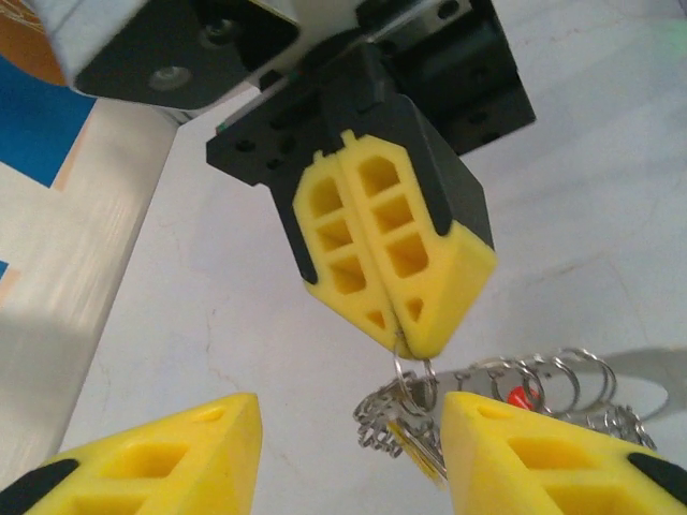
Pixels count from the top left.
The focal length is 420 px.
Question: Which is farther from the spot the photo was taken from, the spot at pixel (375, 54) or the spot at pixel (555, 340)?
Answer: For the spot at pixel (375, 54) versus the spot at pixel (555, 340), the deeper object is the spot at pixel (555, 340).

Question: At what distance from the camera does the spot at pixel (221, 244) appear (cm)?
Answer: From the viewpoint of this photo, the spot at pixel (221, 244) is 52 cm away.

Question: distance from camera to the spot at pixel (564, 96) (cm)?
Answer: From where the picture was taken, the spot at pixel (564, 96) is about 35 cm away.

